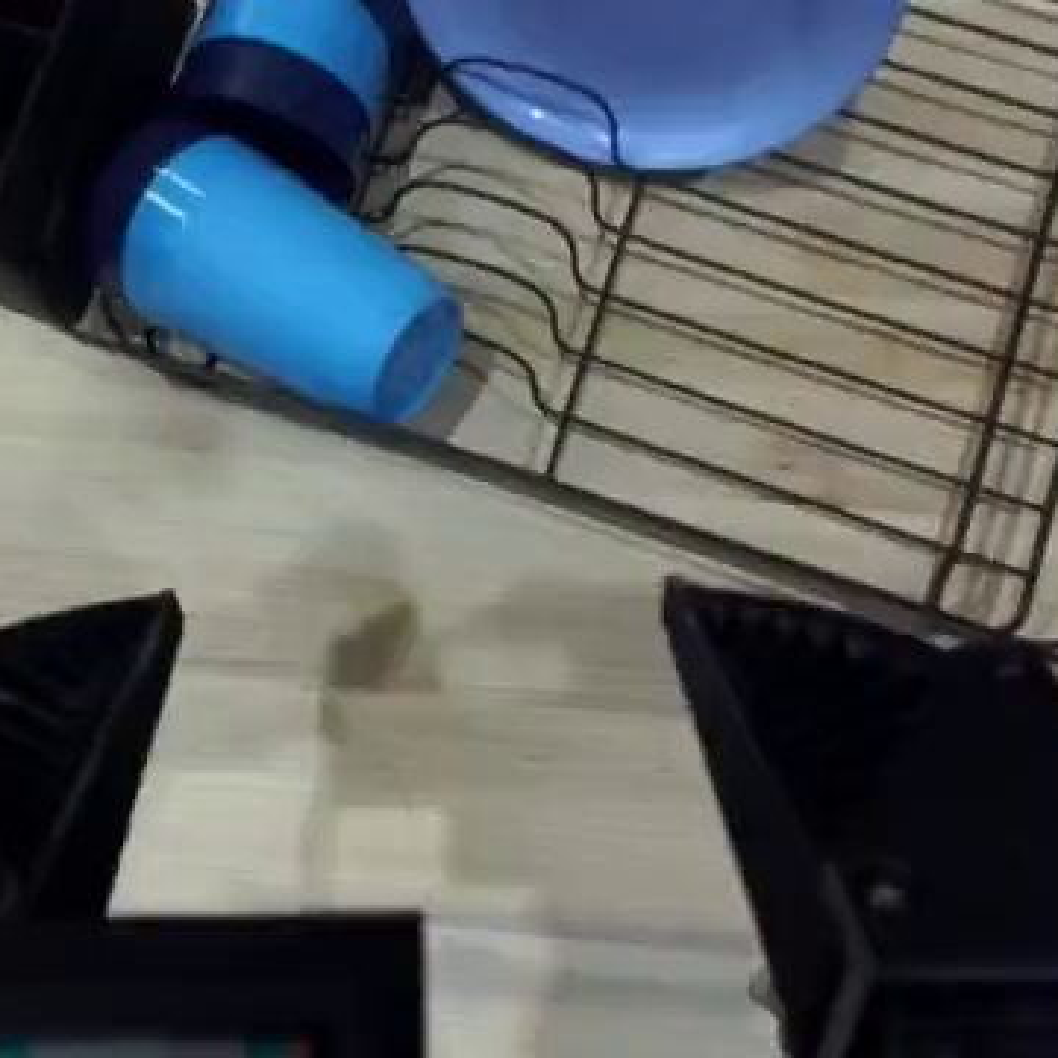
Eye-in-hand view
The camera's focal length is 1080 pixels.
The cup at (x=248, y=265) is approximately 0.063 m in width.
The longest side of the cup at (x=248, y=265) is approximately 0.132 m.
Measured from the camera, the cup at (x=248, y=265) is 0.357 m away.
